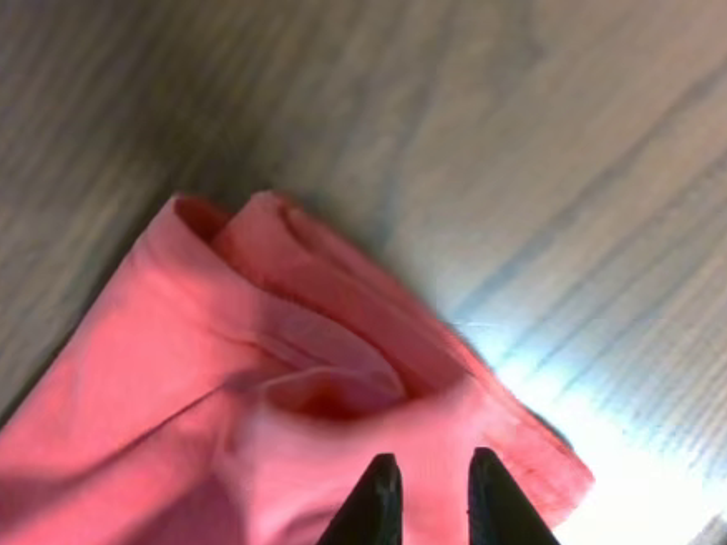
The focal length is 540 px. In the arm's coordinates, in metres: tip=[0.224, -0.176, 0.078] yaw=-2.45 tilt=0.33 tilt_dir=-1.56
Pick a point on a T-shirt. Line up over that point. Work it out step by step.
T-shirt: pixel (258, 366)
Spot straight below the gripper: (379, 360)
Offset right in the picture ≈ -0.038 m
Offset up in the picture ≈ -0.001 m
Picture right, in the arm's axes = (cos(yaw), sin(yaw)) = (cos(-2.45), sin(-2.45)) = (-0.770, -0.638)
Picture up, in the arm's axes = (-sin(yaw), cos(yaw)) = (0.638, -0.770)
Move = offset right * picture right + offset up * picture up = -0.038 * (-0.770, -0.638) + (-0.001) * (0.638, -0.770) = (0.029, 0.025) m
Goal = tip + move = (0.224, -0.176) + (0.029, 0.025) = (0.253, -0.151) m
Distance to move = sqrt(0.029^2 + 0.025^2) = 0.038 m
Lined up already (within 0.02 m)? 0.038 >= 0.02, so no
